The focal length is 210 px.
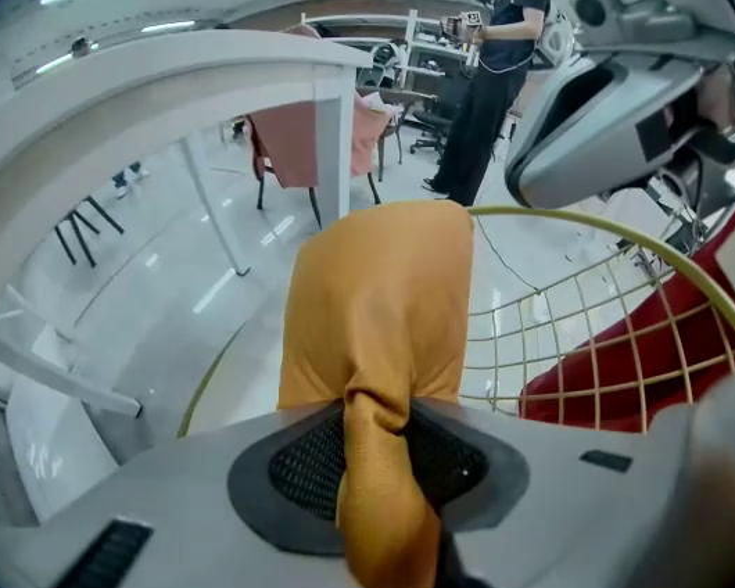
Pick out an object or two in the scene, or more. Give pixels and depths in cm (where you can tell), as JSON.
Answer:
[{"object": "wire seat", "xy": [577, 346]}, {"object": "fabric", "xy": [382, 303], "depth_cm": 10.5}]

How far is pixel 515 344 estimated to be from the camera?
34.90 inches

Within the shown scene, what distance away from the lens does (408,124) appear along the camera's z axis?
2.782 meters

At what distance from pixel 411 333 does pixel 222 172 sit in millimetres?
2227

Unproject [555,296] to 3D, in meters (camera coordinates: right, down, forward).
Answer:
(1.164, 0.010, 1.041)

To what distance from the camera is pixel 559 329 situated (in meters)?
0.929

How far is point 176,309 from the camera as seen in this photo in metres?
0.741

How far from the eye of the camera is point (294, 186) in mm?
827

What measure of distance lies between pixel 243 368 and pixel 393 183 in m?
1.646

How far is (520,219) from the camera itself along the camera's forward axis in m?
1.465

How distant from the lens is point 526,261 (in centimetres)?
116.8

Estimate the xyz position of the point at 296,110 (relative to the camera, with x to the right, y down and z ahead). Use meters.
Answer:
(-0.247, -0.635, 0.569)

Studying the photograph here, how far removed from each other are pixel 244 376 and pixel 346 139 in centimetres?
41.6

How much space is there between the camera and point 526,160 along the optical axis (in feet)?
0.238

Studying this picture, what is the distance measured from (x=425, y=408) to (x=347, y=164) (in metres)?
0.432

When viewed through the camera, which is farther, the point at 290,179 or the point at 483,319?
the point at 483,319

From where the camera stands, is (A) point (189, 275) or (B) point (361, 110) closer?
(B) point (361, 110)

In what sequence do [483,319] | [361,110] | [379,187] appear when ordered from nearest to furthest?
[361,110], [483,319], [379,187]
